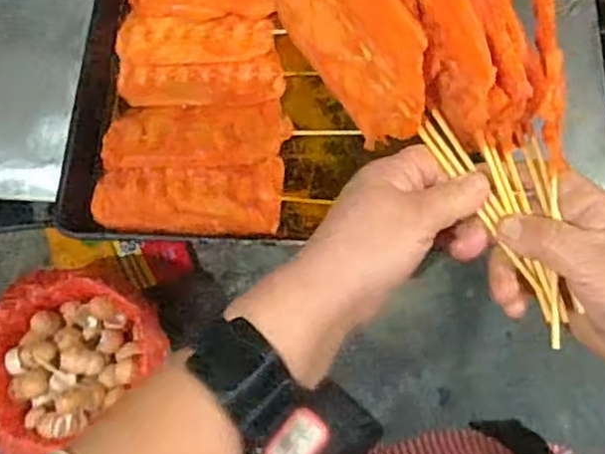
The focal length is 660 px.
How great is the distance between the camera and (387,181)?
357 mm

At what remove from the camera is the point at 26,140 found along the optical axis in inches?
27.63

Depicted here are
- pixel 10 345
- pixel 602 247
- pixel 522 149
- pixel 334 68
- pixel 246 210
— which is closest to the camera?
pixel 602 247

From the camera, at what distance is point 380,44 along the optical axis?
0.386m

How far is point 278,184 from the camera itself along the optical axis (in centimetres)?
65.0

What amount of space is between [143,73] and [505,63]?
440 mm

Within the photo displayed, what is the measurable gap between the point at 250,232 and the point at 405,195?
0.311m

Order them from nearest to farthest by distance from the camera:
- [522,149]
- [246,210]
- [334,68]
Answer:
[522,149], [334,68], [246,210]

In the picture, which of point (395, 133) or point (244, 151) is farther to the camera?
point (244, 151)

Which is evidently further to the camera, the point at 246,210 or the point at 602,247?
the point at 246,210

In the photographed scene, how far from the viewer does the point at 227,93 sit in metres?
0.674

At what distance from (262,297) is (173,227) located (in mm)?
324

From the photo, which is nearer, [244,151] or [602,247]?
[602,247]

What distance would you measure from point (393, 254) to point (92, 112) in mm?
424

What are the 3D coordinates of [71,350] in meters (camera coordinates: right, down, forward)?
(-0.379, 0.199, 1.118)

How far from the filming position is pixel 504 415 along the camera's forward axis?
1.296 metres

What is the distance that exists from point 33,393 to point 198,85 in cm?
69.1

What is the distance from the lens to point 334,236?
346 mm

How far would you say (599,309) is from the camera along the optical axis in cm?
34.3

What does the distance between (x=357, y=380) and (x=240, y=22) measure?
85.5 cm

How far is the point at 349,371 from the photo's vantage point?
4.378 ft

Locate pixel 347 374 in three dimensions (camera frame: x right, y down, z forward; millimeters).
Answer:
(89, 285, 1335)

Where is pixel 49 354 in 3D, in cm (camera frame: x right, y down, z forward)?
(-42.8, 21.2, 115.3)
